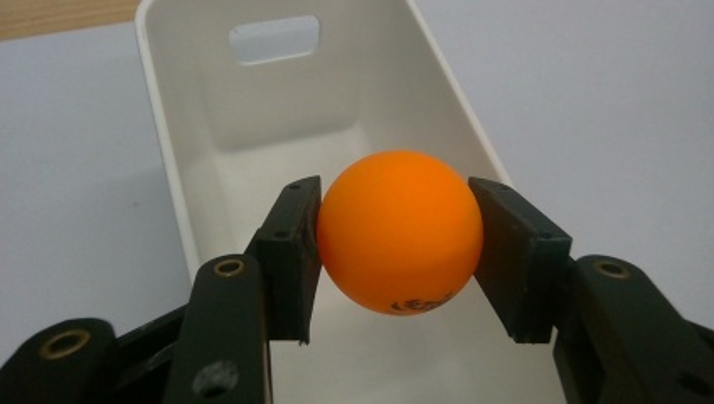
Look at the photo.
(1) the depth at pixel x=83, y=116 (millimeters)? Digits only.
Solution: 220
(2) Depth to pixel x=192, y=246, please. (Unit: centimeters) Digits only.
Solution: 9.4
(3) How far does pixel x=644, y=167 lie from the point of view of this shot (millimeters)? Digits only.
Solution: 246
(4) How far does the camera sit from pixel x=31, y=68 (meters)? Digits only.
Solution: 0.230
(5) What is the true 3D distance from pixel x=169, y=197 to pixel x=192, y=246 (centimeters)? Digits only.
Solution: 12.8
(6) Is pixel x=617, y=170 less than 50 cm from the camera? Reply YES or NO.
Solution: YES.
